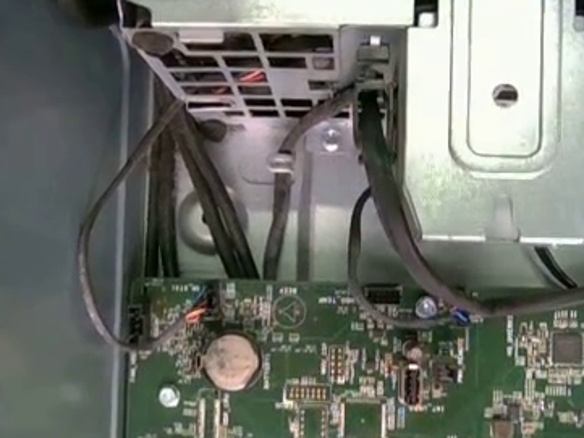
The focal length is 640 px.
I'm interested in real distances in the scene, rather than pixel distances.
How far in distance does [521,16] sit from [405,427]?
14.4 centimetres

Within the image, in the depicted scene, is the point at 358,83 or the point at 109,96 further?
the point at 109,96

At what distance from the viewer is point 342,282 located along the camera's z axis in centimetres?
24.8

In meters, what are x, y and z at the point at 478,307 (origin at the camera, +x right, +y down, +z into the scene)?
(0.061, 0.029, 0.207)

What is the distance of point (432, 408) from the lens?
22.7 cm

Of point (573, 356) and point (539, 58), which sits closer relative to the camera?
point (539, 58)

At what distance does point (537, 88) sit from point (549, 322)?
10.6 centimetres

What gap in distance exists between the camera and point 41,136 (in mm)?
180

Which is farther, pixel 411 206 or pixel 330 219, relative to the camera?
pixel 330 219

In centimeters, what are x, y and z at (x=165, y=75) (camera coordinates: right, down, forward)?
(-3.9, -4.4, 20.6)

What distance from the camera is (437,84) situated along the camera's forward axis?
0.158 meters

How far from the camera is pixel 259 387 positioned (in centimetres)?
23.3

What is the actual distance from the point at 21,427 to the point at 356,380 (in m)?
0.115

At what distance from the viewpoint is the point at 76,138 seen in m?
0.203

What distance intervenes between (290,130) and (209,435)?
123 mm

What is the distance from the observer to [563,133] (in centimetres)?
15.4

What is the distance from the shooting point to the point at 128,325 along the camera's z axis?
23.2cm

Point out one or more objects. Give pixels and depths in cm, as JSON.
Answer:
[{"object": "metal drive cage", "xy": [505, 78], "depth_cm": 15.7}]
